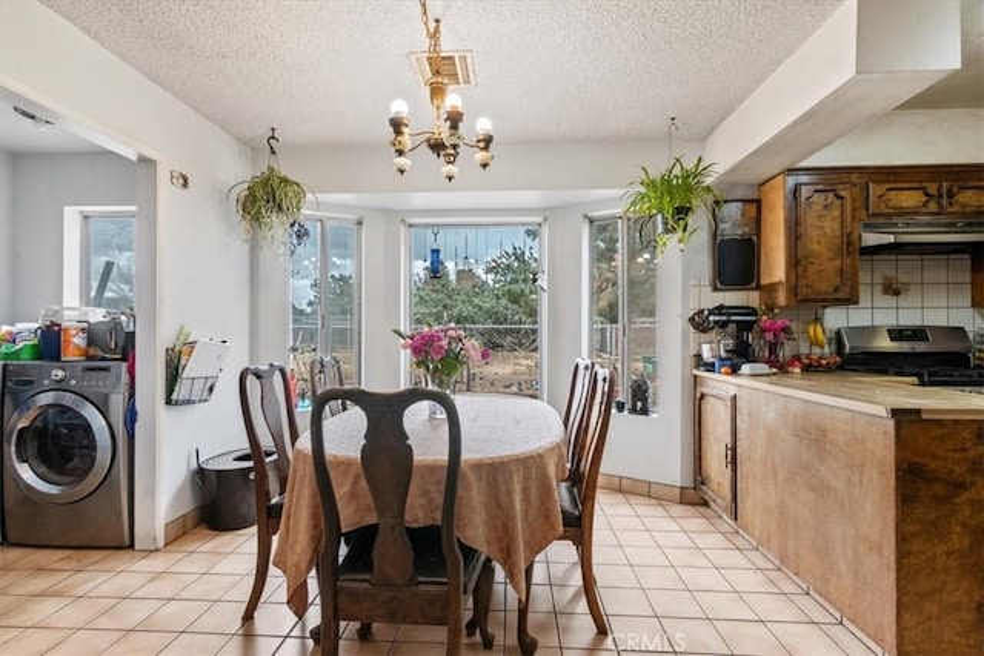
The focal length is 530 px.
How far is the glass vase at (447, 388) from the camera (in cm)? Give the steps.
Edges: (443, 375), (443, 418)
True size ≈ 19.9 cm
Size in pixels = 418 - 375 = 43 px
Depth = focal length * true size / size in pixels = 530 * 19.9 / 43 = 245.3 cm
